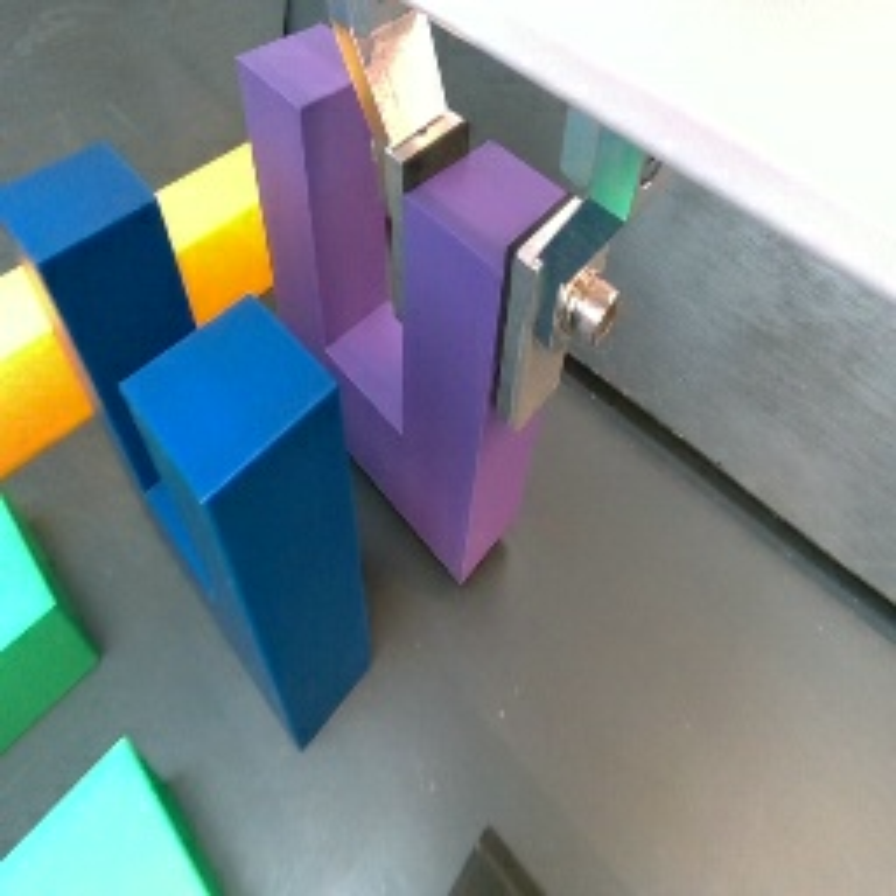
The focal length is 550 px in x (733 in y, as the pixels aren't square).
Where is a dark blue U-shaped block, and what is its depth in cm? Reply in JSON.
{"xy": [239, 428], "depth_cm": 10.0}
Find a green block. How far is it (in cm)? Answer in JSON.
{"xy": [43, 656], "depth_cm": 16.3}
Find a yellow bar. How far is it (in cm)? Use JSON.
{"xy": [211, 215], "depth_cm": 24.4}
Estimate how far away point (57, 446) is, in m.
0.224
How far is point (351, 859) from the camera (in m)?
0.156
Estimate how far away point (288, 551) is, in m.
0.117
